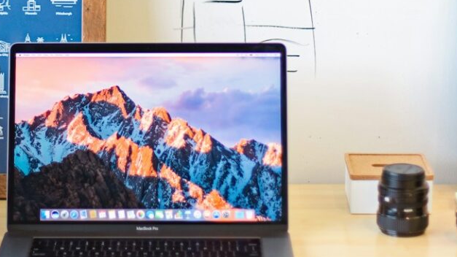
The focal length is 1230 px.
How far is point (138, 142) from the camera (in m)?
1.511
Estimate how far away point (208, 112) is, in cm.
151.8
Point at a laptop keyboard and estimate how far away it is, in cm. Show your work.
Location: (145, 252)
Edge pixels: (29, 254), (262, 252)
Span in the image = sqrt((262 - 29)**2 + (254 - 252)**2) = 233 px
True span ~ 27.2 cm
Distance from the camera = focal length * true span / span in the image = 1230 * 27.2 / 233 = 143.6 cm
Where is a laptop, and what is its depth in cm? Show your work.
Location: (146, 177)
Edge pixels: (8, 191), (286, 162)
Span in the image = sqrt((286 - 8)**2 + (191 - 162)**2) = 280 px
True span ~ 34.0 cm
Distance from the camera = focal length * true span / span in the image = 1230 * 34.0 / 280 = 149.4 cm
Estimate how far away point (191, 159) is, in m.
1.506
